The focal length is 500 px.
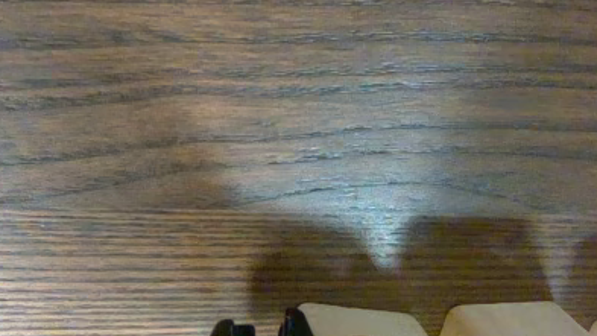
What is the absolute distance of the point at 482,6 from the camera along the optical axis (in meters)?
0.09

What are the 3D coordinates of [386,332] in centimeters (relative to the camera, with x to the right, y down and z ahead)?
(1.7, 3.3, 10.1)

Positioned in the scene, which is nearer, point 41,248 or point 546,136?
point 41,248

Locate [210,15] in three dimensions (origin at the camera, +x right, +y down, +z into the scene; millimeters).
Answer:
(-14, -24, 79)

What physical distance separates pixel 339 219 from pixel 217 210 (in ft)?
0.08

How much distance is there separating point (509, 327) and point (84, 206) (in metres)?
0.09

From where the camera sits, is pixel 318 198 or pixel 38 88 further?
pixel 318 198

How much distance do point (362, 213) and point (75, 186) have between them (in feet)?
0.18

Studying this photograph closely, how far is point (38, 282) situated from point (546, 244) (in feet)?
0.36

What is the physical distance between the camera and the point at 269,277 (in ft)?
0.34

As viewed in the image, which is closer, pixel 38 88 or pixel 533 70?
pixel 38 88

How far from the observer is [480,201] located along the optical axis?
109mm

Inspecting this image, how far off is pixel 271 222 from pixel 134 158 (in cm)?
2.9

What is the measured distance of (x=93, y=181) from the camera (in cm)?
8.4

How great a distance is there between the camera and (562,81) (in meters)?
0.10

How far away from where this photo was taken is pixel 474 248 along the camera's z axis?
0.11 meters

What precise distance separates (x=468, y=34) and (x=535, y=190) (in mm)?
40

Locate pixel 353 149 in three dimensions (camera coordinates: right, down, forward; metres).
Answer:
(0.010, -0.003, 0.095)

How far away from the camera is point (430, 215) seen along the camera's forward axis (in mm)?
107

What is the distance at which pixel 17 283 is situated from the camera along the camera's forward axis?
8.7 centimetres

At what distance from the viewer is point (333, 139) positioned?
0.306ft
